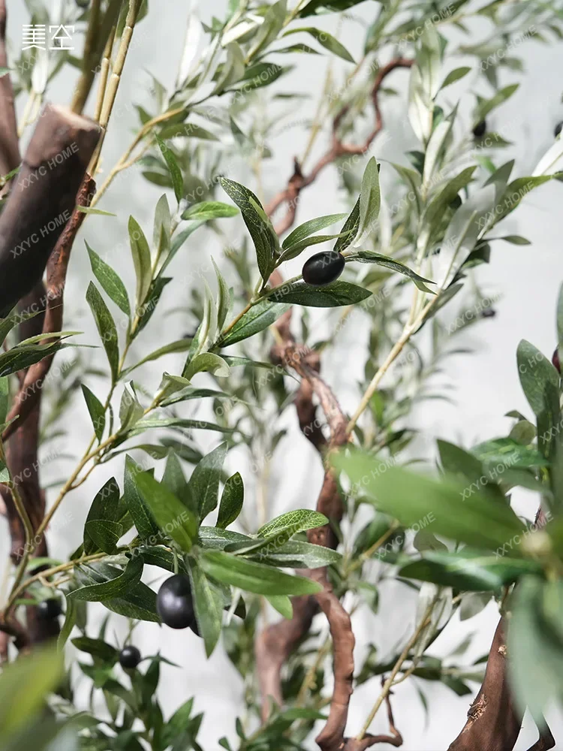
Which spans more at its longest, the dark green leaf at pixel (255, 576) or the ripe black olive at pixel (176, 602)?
The dark green leaf
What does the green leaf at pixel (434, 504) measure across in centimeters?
Approximately 1.4 cm
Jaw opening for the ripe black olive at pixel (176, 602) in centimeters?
Approximately 1.4 cm
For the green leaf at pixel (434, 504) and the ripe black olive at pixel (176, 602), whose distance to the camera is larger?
The ripe black olive
